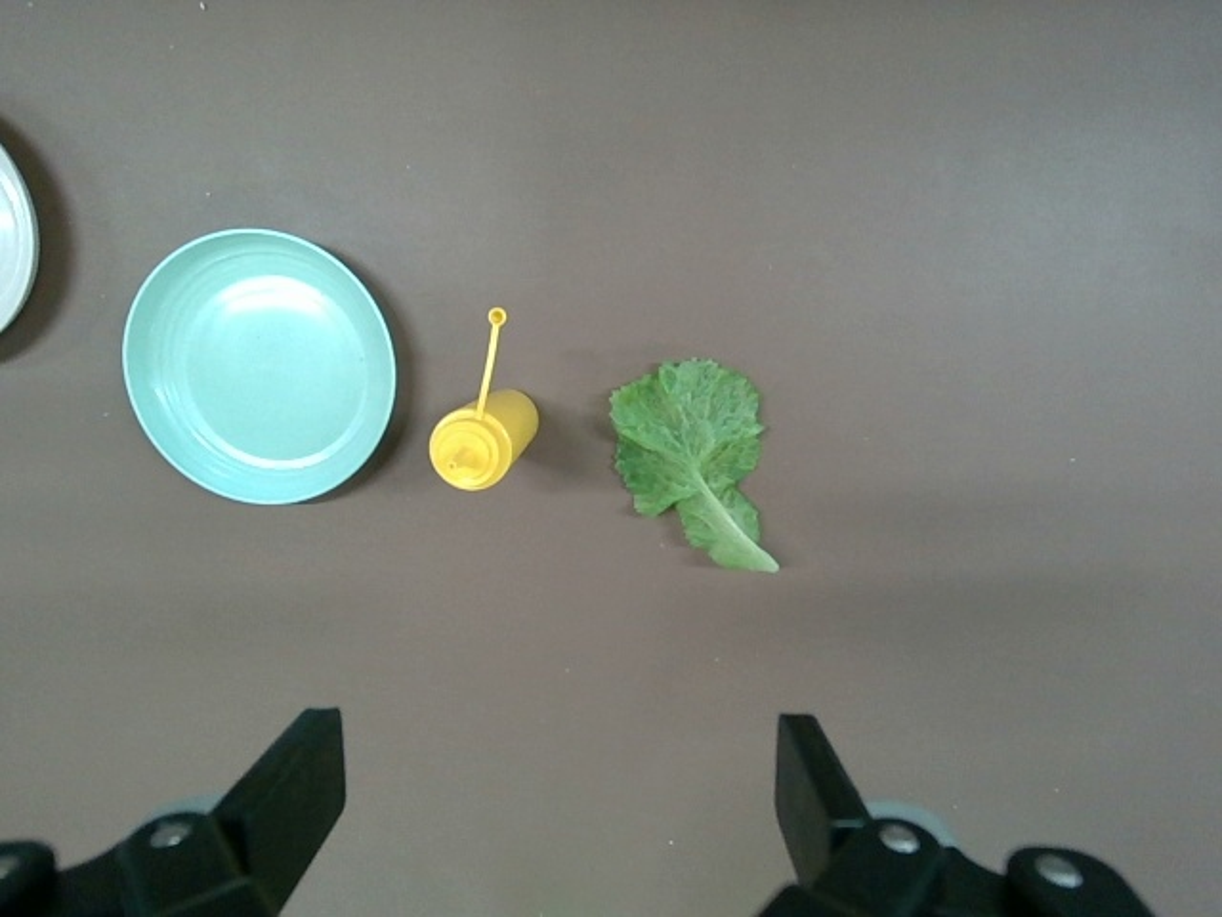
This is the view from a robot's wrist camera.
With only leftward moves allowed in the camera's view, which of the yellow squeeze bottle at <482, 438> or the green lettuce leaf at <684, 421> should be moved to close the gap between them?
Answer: the green lettuce leaf
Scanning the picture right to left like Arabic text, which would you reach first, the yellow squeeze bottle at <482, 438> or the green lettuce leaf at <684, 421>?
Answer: the green lettuce leaf
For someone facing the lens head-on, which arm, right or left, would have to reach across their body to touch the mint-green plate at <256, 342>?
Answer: left
